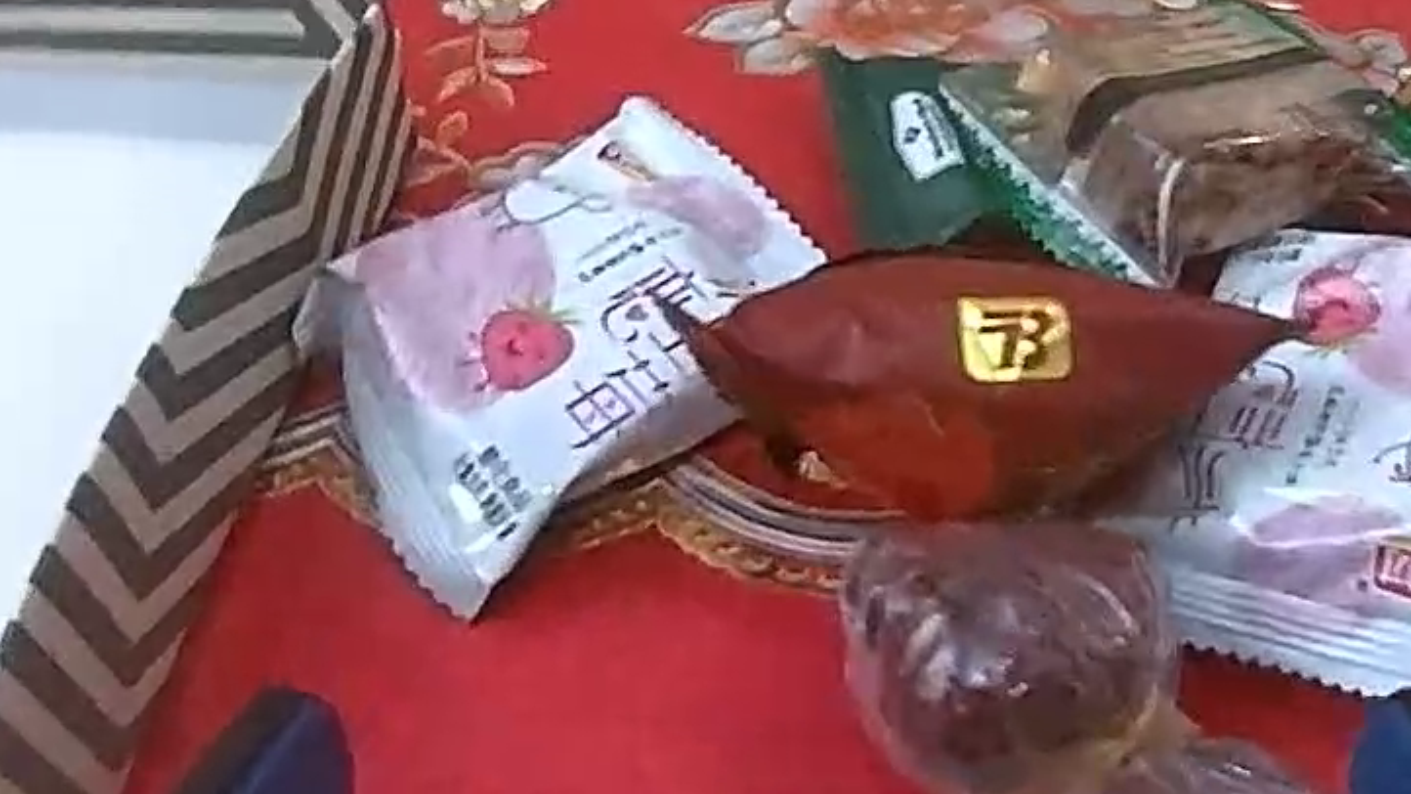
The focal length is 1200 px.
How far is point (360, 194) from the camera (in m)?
0.187
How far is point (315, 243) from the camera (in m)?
0.174
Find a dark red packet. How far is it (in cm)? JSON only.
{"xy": [944, 384], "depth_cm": 13.2}
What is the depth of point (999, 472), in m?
0.136
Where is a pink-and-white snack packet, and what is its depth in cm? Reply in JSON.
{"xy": [511, 349], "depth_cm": 16.4}
